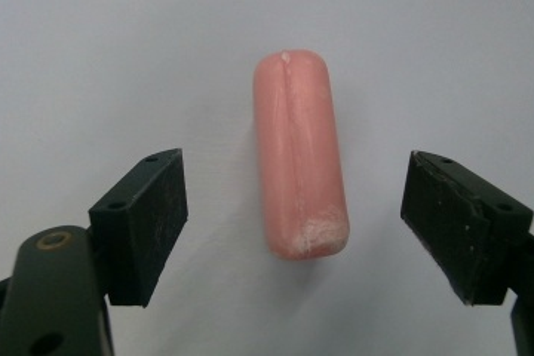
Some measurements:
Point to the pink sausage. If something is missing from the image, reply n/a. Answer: (300, 152)
